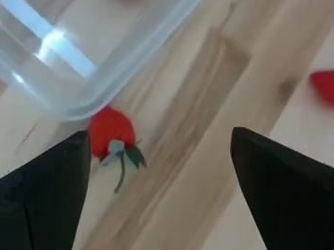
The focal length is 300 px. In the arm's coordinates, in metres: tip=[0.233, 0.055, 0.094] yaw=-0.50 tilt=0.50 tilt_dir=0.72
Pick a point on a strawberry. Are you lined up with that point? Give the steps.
Strawberry: at (111, 132)
Spot straight below the gripper: (124, 135)
Gap right in the picture ≈ -0.008 m
Gap up in the picture ≈ 0.002 m
Picture right, in the arm's axes = (cos(yaw), sin(yaw)) = (cos(-0.50), sin(-0.50)) = (0.878, -0.479)
Picture up, in the arm's axes = (-sin(yaw), cos(yaw)) = (0.479, 0.878)
Move = gap right · picture right + gap up · picture up = -0.008 · (0.878, -0.479) + 0.002 · (0.479, 0.878) = (-0.006, 0.006) m
Goal = tip + move = (0.233, 0.055) + (-0.006, 0.006) = (0.227, 0.061) m
Length of the move = √((-0.006)² + 0.006²) = 0.008 m
Lined up (within 0.02 m)? 0.008 < 0.02, so yes
